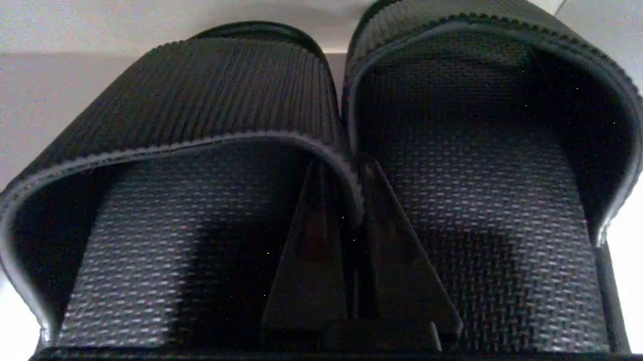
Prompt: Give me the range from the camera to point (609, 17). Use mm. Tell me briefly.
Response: 224 millimeters.

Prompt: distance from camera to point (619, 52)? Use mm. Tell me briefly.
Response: That's 244 millimeters.

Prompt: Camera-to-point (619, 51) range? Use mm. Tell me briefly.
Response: I'd estimate 243 millimeters.

